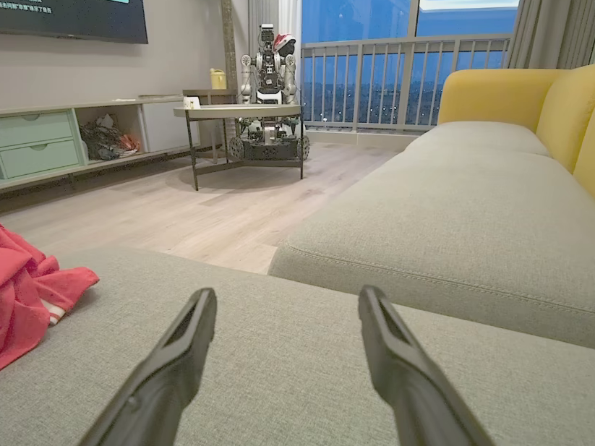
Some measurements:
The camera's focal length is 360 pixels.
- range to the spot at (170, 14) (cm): 257.8
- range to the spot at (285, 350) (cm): 27.1
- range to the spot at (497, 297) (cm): 43.7
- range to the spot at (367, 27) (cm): 318.9
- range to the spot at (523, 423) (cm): 20.9
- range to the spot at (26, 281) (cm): 28.7
